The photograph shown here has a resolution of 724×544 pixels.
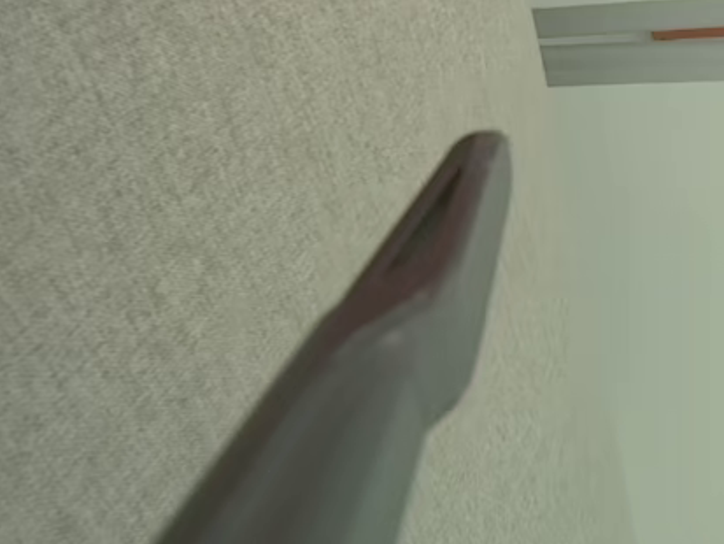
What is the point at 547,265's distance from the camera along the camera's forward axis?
0.433 metres

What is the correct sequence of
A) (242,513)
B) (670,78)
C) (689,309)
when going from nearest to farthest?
(242,513) → (670,78) → (689,309)

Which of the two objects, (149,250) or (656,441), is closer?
(149,250)

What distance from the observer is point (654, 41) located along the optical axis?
71.1 centimetres

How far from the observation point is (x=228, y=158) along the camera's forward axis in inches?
8.48

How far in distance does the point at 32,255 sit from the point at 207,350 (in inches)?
1.93

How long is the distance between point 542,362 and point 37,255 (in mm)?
283

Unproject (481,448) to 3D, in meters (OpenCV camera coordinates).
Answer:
(0.045, 0.067, 0.345)

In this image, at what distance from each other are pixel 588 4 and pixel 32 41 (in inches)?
24.65

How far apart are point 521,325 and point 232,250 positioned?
202 millimetres

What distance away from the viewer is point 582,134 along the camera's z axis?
785mm

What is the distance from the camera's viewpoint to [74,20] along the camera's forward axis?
178mm

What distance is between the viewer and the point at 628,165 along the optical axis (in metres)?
0.789

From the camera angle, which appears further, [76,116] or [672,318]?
[672,318]

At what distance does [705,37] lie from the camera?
0.690 meters

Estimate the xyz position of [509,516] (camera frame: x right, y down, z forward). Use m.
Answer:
(0.061, 0.102, 0.377)

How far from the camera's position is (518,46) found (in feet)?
1.285

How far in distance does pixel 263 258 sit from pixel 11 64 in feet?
0.252

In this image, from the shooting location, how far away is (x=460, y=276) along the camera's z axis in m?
0.088

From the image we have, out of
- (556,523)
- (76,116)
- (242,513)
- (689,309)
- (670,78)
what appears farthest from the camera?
(689,309)

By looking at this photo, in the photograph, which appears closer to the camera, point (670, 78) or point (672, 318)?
point (670, 78)

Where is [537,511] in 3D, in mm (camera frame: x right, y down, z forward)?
(80, 110, 411)
